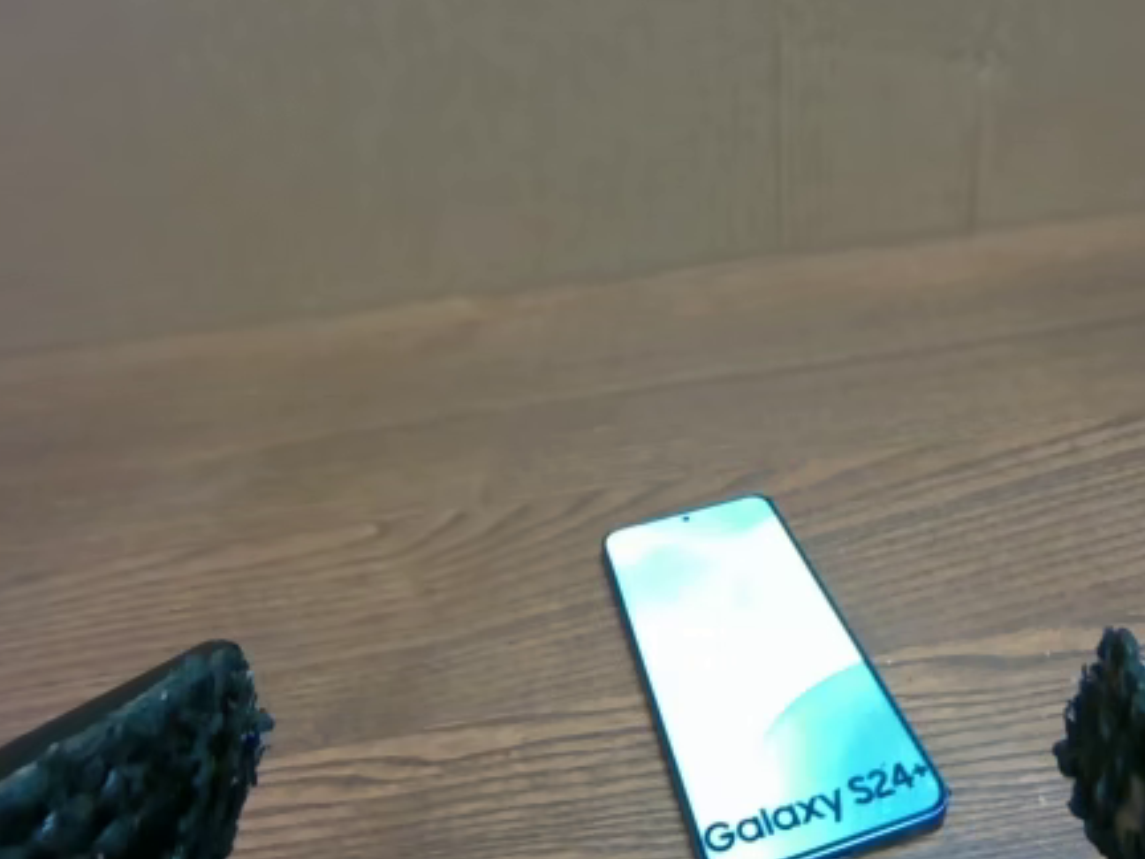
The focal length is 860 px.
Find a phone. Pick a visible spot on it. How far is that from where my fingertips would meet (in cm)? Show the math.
Where the fingertips would meet: pixel (672, 691), depth ≈ 9.5 cm
Phone: pixel (804, 772), depth ≈ 25.8 cm
Forward = object depth − fingertip depth = 25.8 − 9.5 = 16.3 cm
Right of the fingertips ≈ 3.8 cm
Down from the fingertips ≈ 8.3 cm
Distance = √(forward² + right² + down²) = √(16.3² + 3.8² + 8.3²) = 18.7 cm
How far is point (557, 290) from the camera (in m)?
0.59
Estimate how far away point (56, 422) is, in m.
0.50
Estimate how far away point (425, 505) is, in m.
0.40
